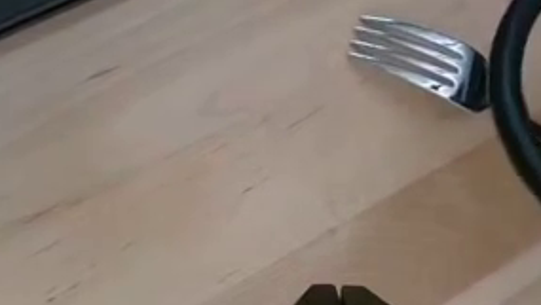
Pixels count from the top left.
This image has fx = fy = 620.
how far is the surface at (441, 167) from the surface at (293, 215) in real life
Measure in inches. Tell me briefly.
Best guess: 2.3 inches.

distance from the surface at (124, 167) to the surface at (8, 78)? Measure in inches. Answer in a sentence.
It comes to 1.6 inches.

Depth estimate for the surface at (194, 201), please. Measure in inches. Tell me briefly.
7.7 inches or so.

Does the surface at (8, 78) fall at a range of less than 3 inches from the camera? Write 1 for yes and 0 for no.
0

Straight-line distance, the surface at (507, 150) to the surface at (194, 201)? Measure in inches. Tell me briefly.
Straight line: 4.7 inches.

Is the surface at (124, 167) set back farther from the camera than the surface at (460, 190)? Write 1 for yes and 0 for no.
0

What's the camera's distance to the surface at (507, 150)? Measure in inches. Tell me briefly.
Looks like 9.1 inches.

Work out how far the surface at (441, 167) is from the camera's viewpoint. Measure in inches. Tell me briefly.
Estimated at 8.8 inches.

